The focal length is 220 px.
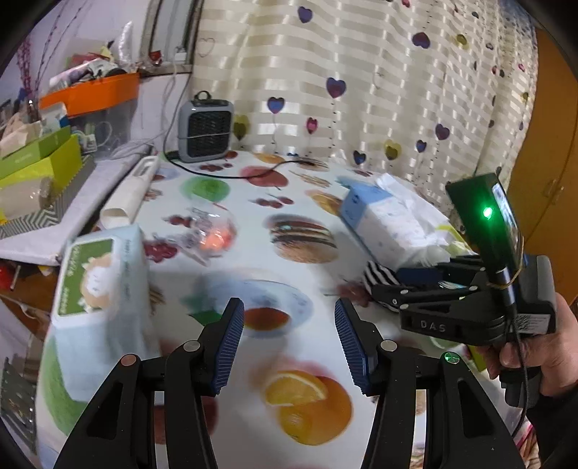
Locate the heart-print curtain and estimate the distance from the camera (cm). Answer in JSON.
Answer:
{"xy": [361, 72], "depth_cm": 48.0}

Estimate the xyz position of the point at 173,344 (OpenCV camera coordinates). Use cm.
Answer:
(-10.2, 9.5, 15.9)

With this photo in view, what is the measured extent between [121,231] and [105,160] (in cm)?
41.9

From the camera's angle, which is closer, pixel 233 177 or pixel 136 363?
pixel 136 363

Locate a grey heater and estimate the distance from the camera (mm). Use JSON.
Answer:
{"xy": [206, 130], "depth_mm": 389}

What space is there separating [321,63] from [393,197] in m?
0.441

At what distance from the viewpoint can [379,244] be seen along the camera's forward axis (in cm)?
28.3

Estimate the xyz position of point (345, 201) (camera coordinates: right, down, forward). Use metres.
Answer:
(0.092, -0.054, 0.350)

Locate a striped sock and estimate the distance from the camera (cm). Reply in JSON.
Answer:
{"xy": [376, 276], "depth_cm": 24.9}

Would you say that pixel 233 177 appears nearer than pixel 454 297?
No

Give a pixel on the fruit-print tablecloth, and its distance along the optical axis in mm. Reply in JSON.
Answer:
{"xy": [253, 202], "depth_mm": 349}

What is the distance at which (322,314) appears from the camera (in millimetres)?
218

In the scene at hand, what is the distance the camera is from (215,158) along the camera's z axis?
452 mm

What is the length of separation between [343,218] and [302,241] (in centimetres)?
11.0

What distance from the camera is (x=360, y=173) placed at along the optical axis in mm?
572

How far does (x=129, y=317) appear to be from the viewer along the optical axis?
0.113 m

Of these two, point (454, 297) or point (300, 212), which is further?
point (300, 212)

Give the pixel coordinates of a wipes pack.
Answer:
[97,289]

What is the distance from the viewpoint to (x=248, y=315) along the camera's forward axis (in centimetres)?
20.1

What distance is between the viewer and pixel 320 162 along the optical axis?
562 mm

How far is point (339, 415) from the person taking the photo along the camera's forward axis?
13.8 centimetres

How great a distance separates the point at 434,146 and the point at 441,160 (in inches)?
2.97
